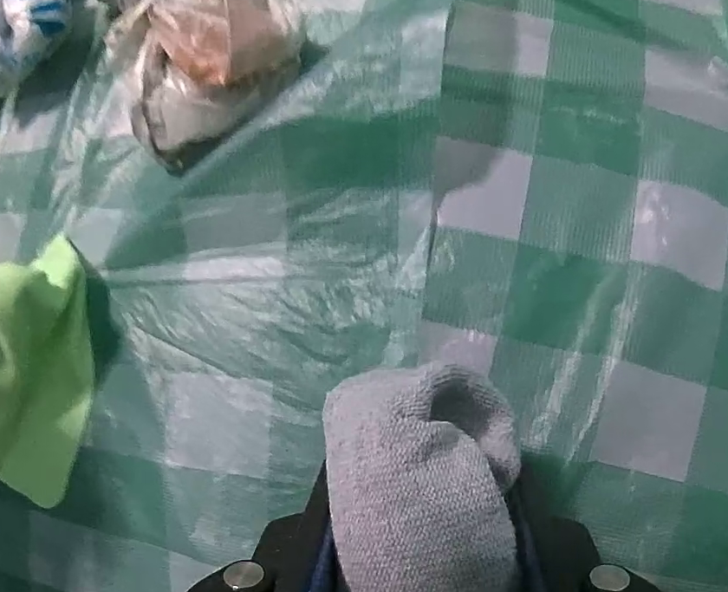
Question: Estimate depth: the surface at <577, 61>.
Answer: The range from the camera to the surface at <577, 61> is 0.161 m.

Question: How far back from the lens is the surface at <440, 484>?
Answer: The camera depth at the surface at <440, 484> is 0.087 m.

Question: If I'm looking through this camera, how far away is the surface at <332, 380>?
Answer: Relative to the camera, the surface at <332, 380> sits at a depth of 0.154 m.

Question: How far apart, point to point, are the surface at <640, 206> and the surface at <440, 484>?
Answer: Going straight from the surface at <640, 206> to the surface at <440, 484> covers 0.111 m.

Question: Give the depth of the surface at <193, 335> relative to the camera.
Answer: The range from the camera to the surface at <193, 335> is 0.165 m.

